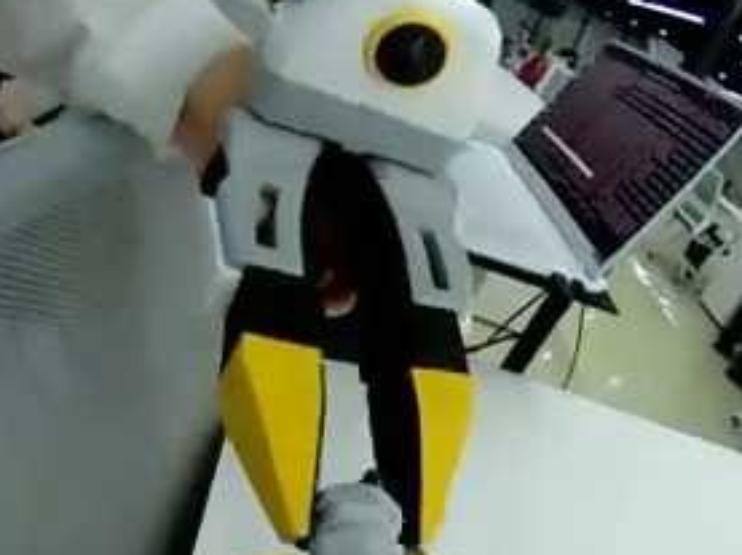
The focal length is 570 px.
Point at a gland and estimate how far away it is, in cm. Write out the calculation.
Pixel: (354, 540)
Edge pixels: (310, 536), (401, 545)
Apparent span = √((401 - 310)² + (545 - 536)²) = 91 px
Actual span ≈ 2.0 cm
Distance = focal length · actual span / apparent span = 570 · 2.0 / 91 = 12.5 cm
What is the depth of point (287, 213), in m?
0.16
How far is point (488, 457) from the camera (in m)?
0.51
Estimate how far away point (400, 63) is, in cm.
16.0
